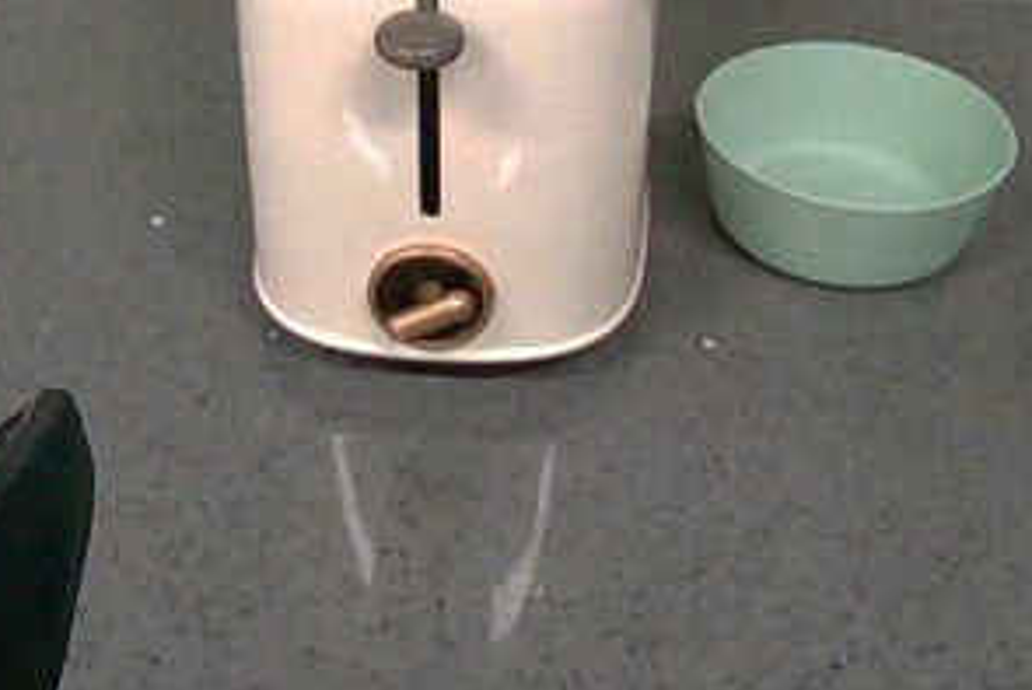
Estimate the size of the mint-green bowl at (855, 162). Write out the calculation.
Actual size: about 11.2 cm
Edges: (708, 164), (1012, 164)
Size in pixels = 1012 - 708 = 304 px
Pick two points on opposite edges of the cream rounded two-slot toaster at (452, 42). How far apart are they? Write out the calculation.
Actual size: about 12.1 cm
Edges: (239, 42), (652, 42)
Size in pixels = 652 - 239 = 413 px
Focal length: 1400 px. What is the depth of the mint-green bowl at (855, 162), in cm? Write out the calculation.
Depth = focal length * actual size / size in pixels = 1400 * 11.2 / 304 = 51.6 cm
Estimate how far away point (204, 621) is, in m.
0.380
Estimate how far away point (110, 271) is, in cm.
51.0
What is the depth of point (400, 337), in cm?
42.4
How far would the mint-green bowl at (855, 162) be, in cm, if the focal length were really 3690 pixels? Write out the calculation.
Depth = focal length * actual size / size in pixels = 3690 * 11.2 / 304 = 135.9 cm
